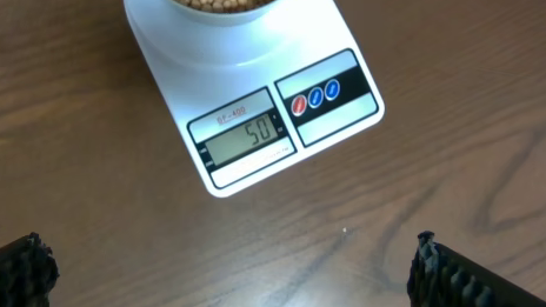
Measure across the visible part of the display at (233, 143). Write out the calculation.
Real size ≈ 5.0 cm
Edges: (210, 154), (271, 126)
Size in pixels = √((271 − 210)² + (154 − 126)²) = 67 px
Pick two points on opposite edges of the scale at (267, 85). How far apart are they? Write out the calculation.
Real size ≈ 15.1 cm
Edges: (158, 83), (333, 1)
Size in pixels = √((333 − 158)² + (83 − 1)²) = 193 px
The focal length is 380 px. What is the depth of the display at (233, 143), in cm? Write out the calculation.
Distance = focal length × real size ÷ size in pixels = 380 × 5.0 ÷ 67 = 28.4 cm
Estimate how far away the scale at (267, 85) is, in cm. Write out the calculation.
Distance = focal length × real size ÷ size in pixels = 380 × 15.1 ÷ 193 = 29.7 cm
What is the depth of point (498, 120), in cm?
31.6
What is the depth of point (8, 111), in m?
0.30
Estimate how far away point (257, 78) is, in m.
0.29
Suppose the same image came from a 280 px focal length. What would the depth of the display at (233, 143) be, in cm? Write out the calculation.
Distance = focal length × real size ÷ size in pixels = 280 × 5.0 ÷ 67 = 20.9 cm
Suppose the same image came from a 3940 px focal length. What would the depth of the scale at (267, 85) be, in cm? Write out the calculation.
Distance = focal length × real size ÷ size in pixels = 3940 × 15.1 ÷ 193 = 308.3 cm
